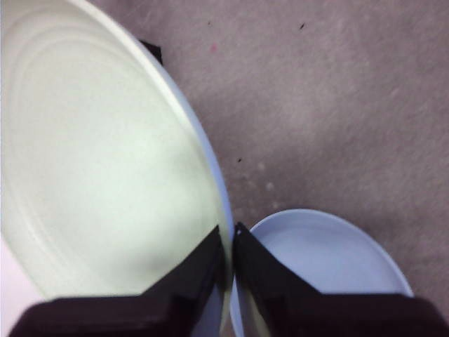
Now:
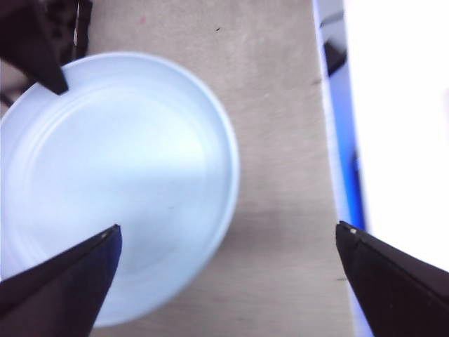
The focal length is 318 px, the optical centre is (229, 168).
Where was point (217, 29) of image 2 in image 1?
[302, 26]
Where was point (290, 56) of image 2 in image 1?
[416, 27]
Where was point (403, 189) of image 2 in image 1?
out of view
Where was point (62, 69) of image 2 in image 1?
moved
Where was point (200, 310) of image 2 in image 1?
out of view
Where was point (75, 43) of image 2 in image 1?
hidden
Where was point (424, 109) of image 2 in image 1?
out of view
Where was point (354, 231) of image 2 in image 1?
on the gripper
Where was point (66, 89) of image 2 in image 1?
moved
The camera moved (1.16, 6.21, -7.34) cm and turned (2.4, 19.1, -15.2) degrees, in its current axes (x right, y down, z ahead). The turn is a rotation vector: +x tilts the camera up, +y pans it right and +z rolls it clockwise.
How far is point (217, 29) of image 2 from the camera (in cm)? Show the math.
Same point in image 1: (302, 26)
Lens distortion: small
Corrected for the turn = (302, 26) rotated by (-2.4, -19.1, 15.2) degrees = (227, 56)
Disparity in y = 56 − 29 = 27 px
Pixels from centre = 56 − 168 = -112 px
Depth = (focal length × move down − pixels from centre × move ahead) / disparity = (318 × 6.21 − (-112) × (-7.34)) / 27 = (1974.78 − 822.08) / 27 = 1152.7 / 27 = 42.7 cm
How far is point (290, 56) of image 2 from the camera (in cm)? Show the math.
Same point in image 1: (416, 27)
Lens distortion: small
Corrected for the turn = (416, 27) rotated by (-2.4, -19.1, 15.2) degrees = (315, 93)
Disparity in y = 93 − 56 = 37 px
Pixels from centre = 93 − 168 = -75 px
Depth = (focal length × move down − pixels from centre × move ahead) / disparity = (318 × 6.21 − (-75) × (-7.34)) / 37 = (1974.78 − 550.5) / 37 = 1424.28 / 37 = 38.5 cm
